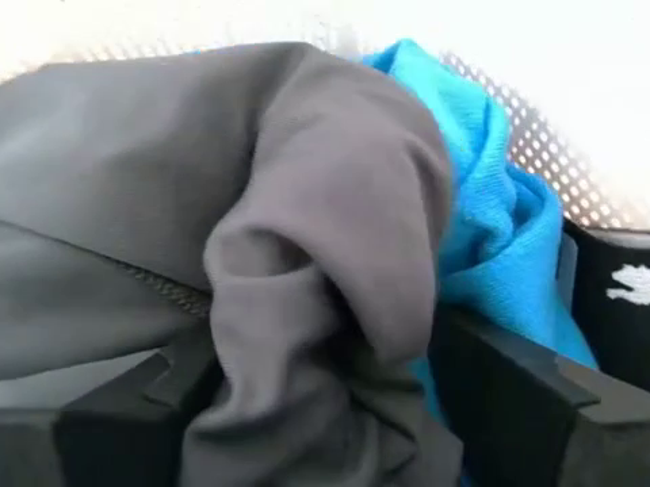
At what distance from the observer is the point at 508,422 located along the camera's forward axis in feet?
0.254

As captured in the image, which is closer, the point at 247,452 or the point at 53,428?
the point at 53,428

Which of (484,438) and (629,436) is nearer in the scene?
(629,436)

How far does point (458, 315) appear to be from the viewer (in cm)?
9.5

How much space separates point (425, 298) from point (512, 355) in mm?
17

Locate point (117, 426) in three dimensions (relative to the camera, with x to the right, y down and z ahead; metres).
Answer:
(-0.021, 0.018, 0.043)

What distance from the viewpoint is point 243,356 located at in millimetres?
68

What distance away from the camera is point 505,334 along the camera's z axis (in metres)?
0.084

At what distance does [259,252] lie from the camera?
0.244 feet

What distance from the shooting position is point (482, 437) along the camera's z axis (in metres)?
0.085

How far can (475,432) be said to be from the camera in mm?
90

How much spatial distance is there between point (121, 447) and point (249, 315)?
29 millimetres

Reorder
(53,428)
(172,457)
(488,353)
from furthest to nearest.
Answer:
(488,353), (172,457), (53,428)

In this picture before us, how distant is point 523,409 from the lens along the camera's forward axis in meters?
0.073

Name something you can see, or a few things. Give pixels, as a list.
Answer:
- dark grey garment (282, 271)
- white logo (633, 295)

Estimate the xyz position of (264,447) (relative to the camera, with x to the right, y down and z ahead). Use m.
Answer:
(-0.009, 0.031, 0.068)

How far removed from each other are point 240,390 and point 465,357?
48 mm
